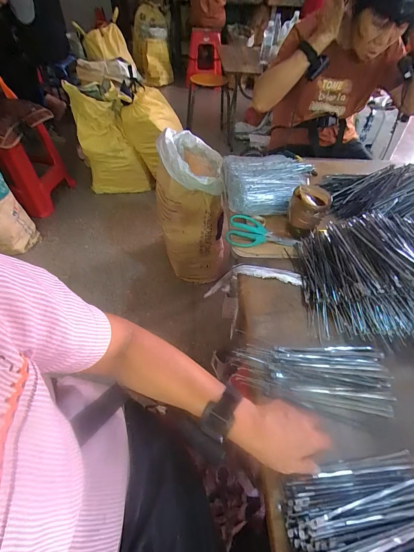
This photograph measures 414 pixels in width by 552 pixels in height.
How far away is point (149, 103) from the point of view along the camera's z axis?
124.9 cm

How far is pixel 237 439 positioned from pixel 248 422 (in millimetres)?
23

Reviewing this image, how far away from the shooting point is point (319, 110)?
3.296 feet

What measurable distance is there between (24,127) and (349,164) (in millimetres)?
1486

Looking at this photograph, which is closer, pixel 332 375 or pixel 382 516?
pixel 382 516

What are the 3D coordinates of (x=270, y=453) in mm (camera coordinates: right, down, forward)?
(74, 206, 321)

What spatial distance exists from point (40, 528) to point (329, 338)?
467 mm

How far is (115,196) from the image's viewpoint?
66.53 inches

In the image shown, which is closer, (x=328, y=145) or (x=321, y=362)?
(x=321, y=362)

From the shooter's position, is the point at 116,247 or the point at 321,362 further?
the point at 116,247

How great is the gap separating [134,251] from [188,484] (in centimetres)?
123.0

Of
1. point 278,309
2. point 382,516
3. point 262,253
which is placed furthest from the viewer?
point 262,253

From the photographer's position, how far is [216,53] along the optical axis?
215.7 centimetres

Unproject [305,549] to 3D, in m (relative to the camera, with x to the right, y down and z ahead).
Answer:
(0.108, 0.302, 0.306)

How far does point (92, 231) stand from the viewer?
1.506 metres

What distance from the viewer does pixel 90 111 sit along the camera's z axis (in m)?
1.293

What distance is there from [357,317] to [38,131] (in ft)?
5.458

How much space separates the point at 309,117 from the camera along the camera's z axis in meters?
1.020

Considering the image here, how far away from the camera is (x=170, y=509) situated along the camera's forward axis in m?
0.336

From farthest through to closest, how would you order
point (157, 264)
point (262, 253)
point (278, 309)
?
point (157, 264), point (262, 253), point (278, 309)

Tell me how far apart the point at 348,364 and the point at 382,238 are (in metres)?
0.265

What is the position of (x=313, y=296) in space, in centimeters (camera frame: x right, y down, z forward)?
(21.1, 4.0, 54.7)

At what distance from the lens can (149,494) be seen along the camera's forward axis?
342mm
